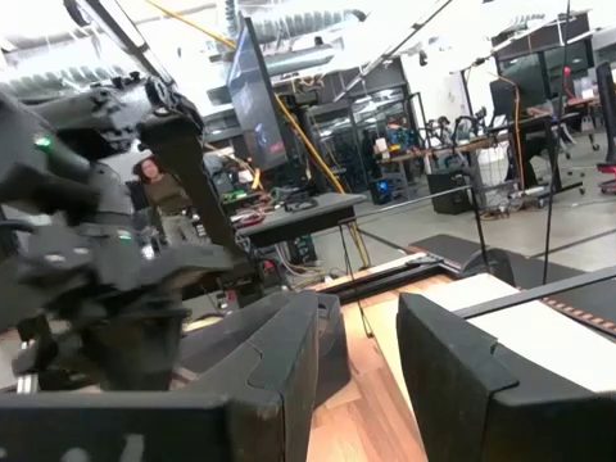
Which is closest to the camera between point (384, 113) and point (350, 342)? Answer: In the depth comparison of point (384, 113) and point (350, 342), the closer one is point (350, 342).
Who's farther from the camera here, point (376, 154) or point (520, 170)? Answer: Of point (376, 154) and point (520, 170), the more remote from the camera is point (376, 154).
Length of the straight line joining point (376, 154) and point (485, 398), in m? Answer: A string stretched from point (376, 154) to point (485, 398) would measure 4.99 m.
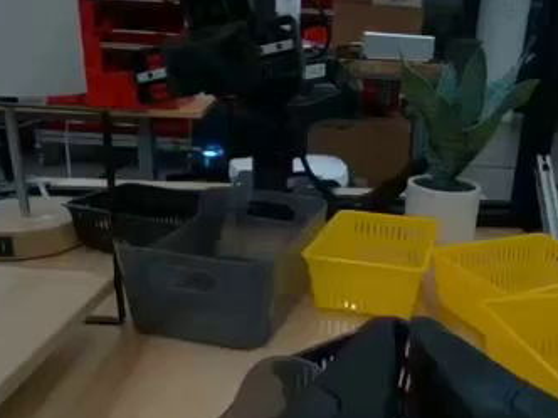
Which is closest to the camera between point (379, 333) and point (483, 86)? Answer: In the depth comparison of point (379, 333) and point (483, 86), the closer one is point (379, 333).
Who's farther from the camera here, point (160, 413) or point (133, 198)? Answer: Of point (160, 413) and point (133, 198), the more remote from the camera is point (133, 198).
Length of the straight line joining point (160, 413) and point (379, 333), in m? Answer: A string stretched from point (160, 413) to point (379, 333) would measure 0.32 m.
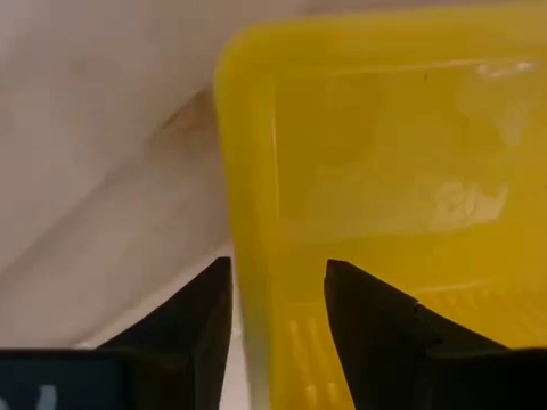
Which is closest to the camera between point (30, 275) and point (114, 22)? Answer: In the depth comparison of point (30, 275) and point (114, 22), the closer one is point (114, 22).
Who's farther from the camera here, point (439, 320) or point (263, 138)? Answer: Of point (439, 320) and point (263, 138), the more remote from the camera is point (263, 138).
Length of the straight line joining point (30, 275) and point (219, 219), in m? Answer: A string stretched from point (30, 275) to point (219, 219) would measure 0.08 m.
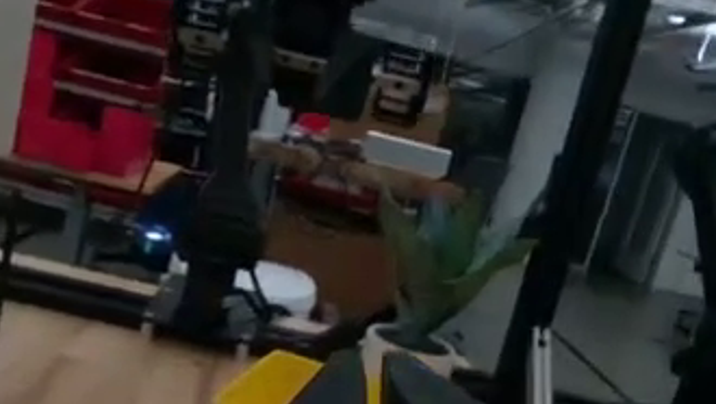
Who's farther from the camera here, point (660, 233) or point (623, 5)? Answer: Of point (660, 233) and point (623, 5), the more remote from the camera is point (660, 233).
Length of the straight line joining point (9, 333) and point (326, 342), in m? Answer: A string stretched from point (9, 333) to point (326, 342) would measure 0.34 m.
